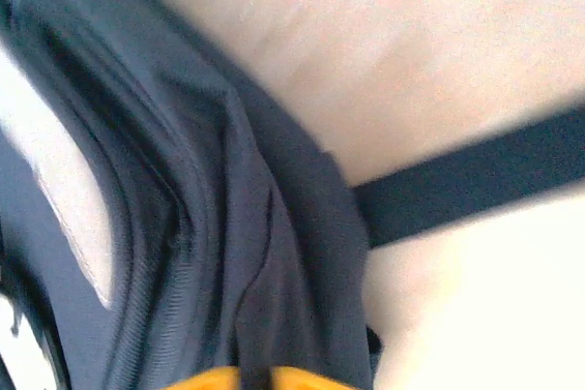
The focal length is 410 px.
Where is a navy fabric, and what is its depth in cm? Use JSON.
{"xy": [533, 159], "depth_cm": 11.9}
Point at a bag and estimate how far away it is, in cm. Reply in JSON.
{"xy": [140, 229], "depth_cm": 11.8}
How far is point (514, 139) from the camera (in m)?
0.122
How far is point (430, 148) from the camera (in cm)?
13.7
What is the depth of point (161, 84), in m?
0.126
